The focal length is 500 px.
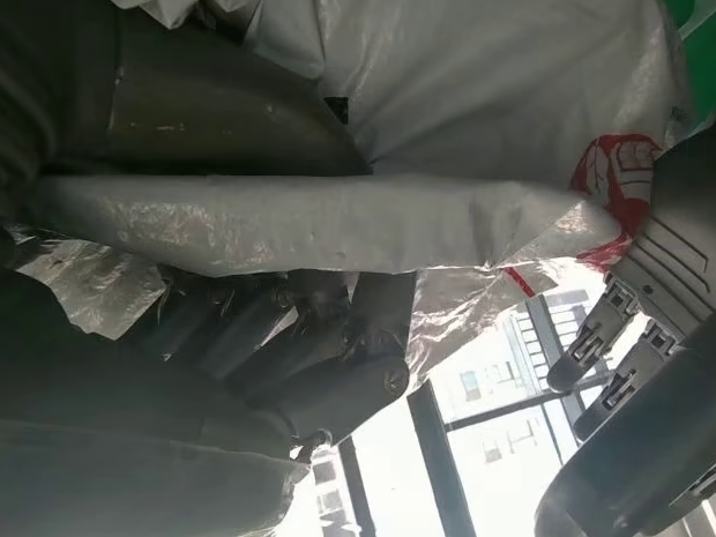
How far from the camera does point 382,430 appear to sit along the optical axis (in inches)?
117.11

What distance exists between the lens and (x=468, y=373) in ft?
11.224

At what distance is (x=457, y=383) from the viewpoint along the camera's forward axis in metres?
3.355

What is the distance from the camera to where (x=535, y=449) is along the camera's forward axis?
11.005 feet

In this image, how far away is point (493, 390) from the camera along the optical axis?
135.18 inches

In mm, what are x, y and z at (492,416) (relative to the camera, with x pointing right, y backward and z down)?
(910, -3333, 1000)

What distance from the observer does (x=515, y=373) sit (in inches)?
140.34

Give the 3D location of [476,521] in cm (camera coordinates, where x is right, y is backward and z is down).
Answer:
(72.7, -300.7, 155.3)

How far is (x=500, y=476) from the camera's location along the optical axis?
10.444ft

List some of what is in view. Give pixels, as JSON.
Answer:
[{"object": "package", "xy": [336, 222]}]

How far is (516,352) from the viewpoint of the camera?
11.959 ft
